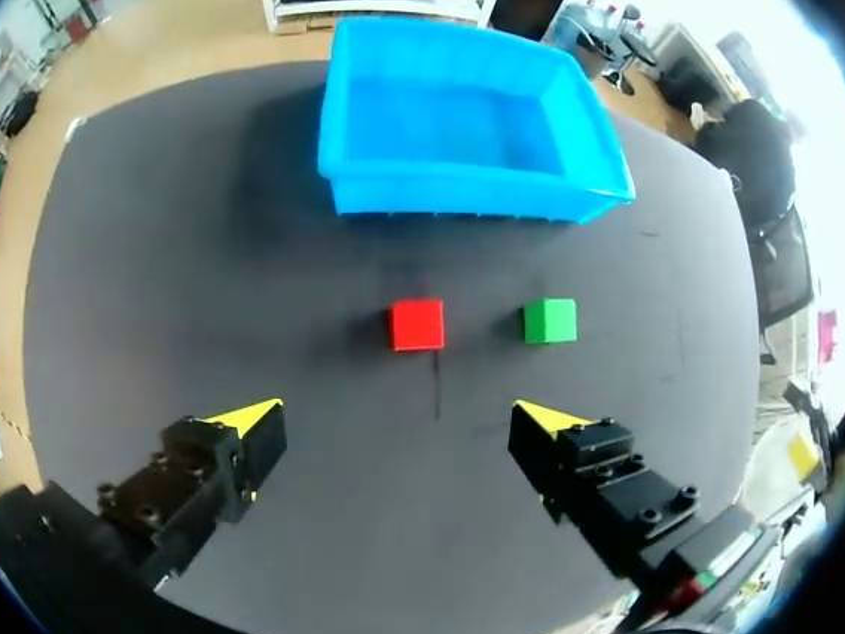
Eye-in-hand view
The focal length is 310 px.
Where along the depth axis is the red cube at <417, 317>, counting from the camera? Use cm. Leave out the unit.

19.0

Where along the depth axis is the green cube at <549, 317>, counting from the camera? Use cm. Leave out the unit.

19.5

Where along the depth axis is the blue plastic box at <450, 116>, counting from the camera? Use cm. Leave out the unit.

25.0

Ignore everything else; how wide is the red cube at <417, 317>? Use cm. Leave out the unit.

3.1

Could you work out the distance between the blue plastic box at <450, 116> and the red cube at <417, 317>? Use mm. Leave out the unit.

188

